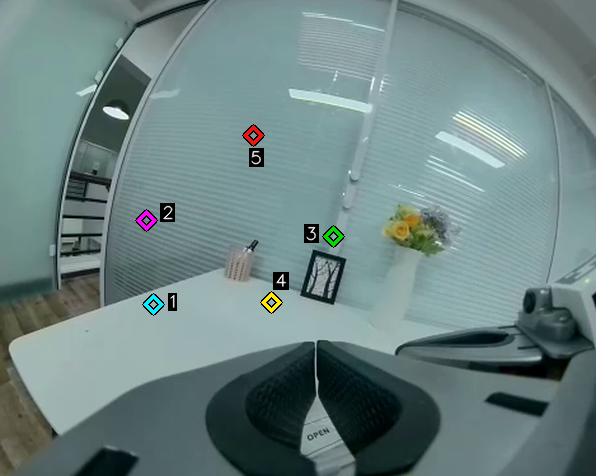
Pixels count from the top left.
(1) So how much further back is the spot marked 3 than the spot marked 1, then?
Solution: Roughly 0.318 m.
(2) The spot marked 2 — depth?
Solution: Roughly 0.747 m.
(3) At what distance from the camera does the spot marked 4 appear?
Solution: Roughly 0.478 m.
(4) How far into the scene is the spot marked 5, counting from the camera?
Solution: Roughly 0.683 m.
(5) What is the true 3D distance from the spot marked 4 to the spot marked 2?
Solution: Roughly 0.710 m.
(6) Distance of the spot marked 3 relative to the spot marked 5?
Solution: Roughly 0.485 m.
